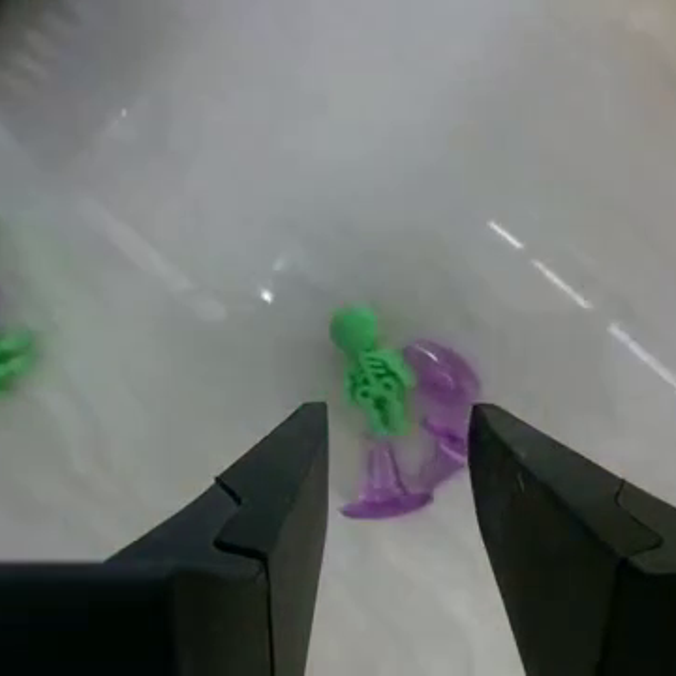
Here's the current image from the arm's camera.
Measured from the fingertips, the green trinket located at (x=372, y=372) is 47 mm away.
